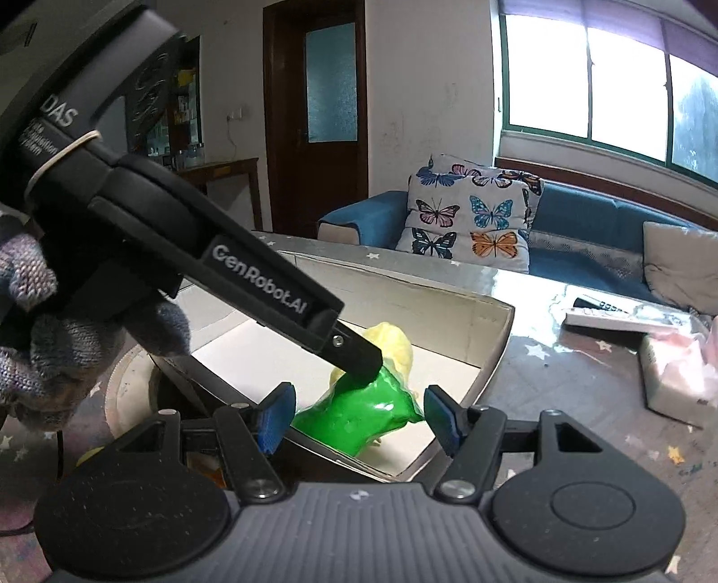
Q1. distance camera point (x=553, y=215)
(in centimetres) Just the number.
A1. 146.5

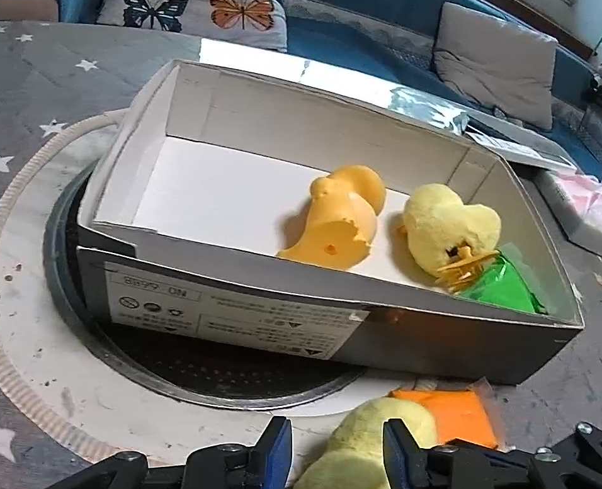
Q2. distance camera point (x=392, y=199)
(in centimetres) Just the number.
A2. 38.6

